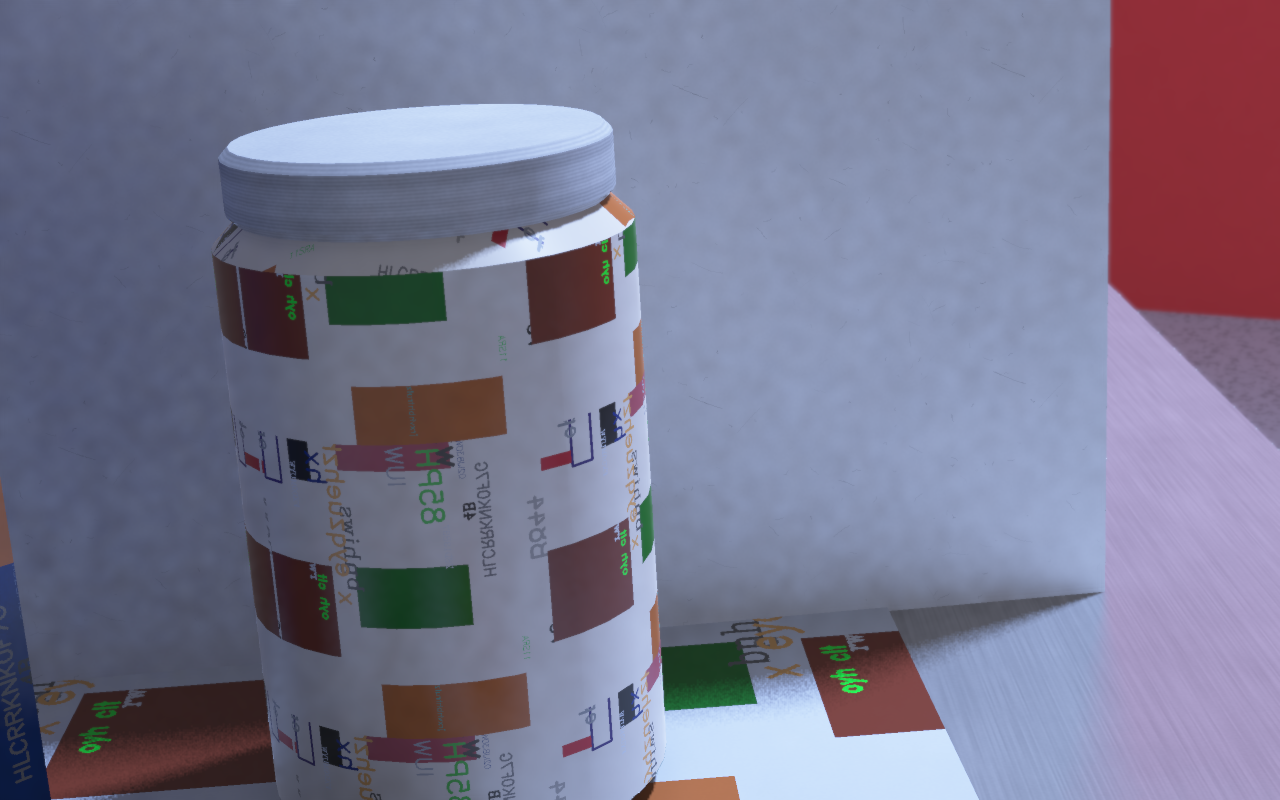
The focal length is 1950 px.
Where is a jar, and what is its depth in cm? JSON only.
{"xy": [444, 454], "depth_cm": 36.7}
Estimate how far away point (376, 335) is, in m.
0.360
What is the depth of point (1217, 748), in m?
0.429
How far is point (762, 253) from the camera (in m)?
0.484
